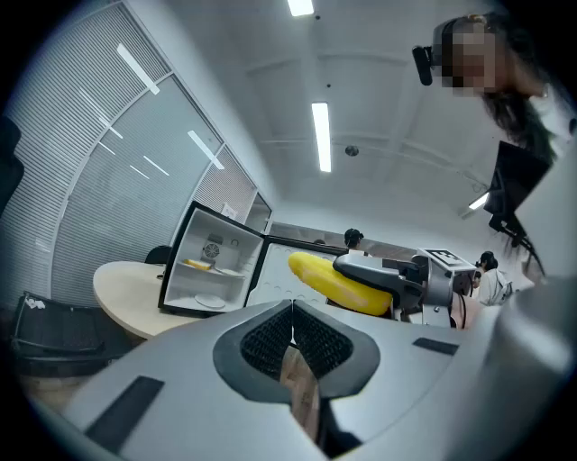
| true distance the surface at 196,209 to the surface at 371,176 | 3578 millimetres. |
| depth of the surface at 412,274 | 124 millimetres. |
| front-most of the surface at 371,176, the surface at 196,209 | The surface at 196,209. |
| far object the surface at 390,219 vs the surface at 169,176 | The surface at 390,219. |
